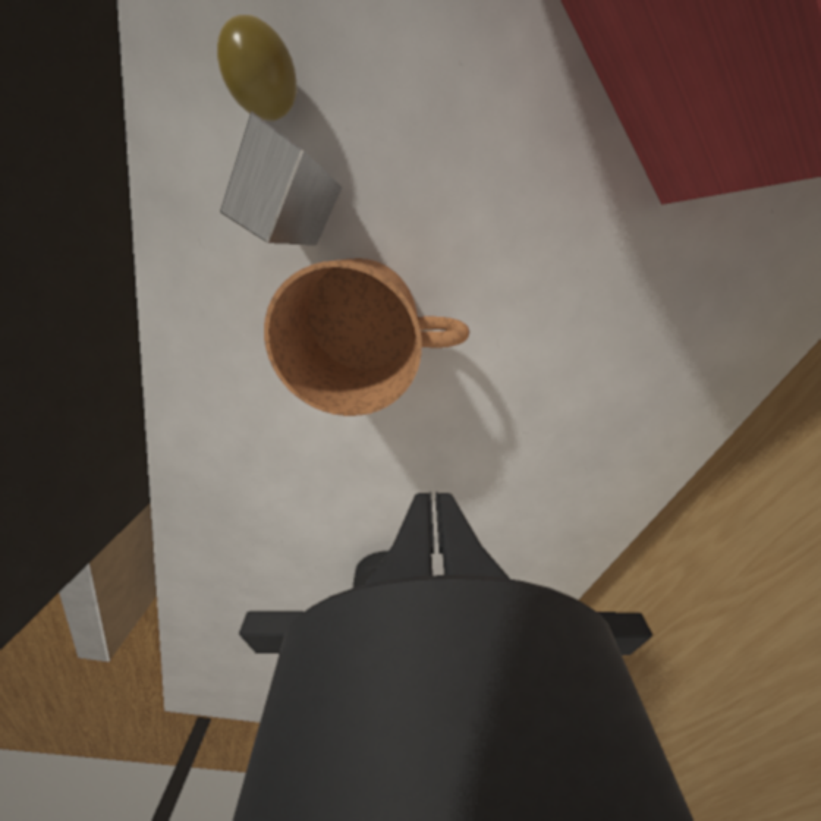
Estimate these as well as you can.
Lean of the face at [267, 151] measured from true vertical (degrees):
90°
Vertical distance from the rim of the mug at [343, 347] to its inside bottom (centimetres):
7.9 centimeters
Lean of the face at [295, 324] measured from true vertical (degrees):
0°
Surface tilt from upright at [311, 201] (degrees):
0°
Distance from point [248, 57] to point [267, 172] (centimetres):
7.8 centimeters
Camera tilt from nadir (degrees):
27°
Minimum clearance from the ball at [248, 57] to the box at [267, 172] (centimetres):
2.2 centimeters
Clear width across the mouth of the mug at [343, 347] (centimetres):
8.4 centimeters
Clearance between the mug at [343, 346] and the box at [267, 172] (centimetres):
1.6 centimeters
